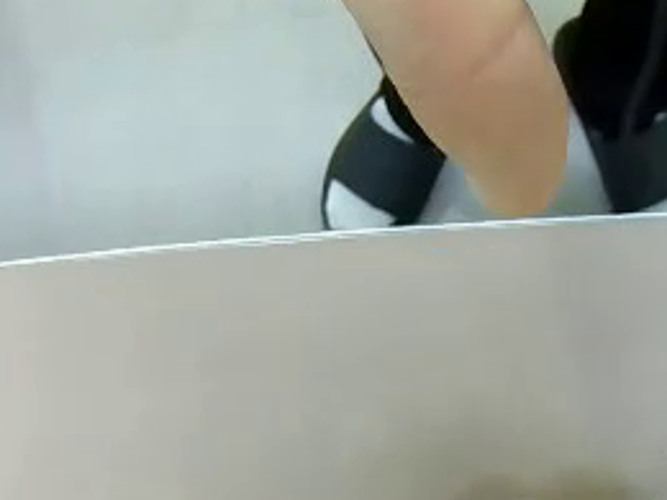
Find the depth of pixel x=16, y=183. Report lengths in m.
About 1.111 m from the camera.
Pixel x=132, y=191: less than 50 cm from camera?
No
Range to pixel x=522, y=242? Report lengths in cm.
It's 16.1 cm away.
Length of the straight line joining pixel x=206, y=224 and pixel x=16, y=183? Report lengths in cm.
Best guess: 25.4 cm.
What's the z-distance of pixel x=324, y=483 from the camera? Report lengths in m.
0.161 m from the camera.
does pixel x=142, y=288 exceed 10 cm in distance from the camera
Yes
